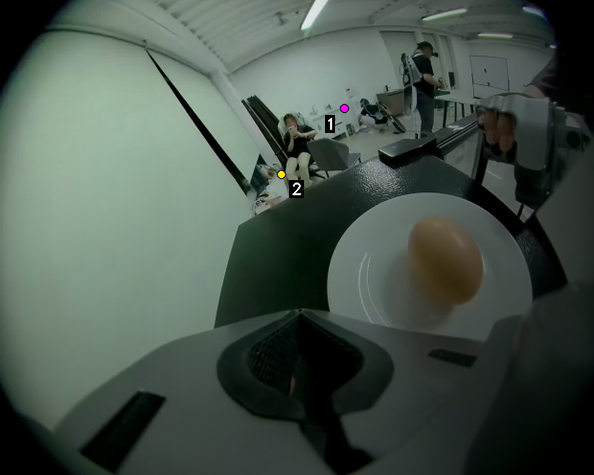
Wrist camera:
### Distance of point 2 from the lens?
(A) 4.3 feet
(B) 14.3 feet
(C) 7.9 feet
C

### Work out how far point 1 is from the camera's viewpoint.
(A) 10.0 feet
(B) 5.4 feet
A

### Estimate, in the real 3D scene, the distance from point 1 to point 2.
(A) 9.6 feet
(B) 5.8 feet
A

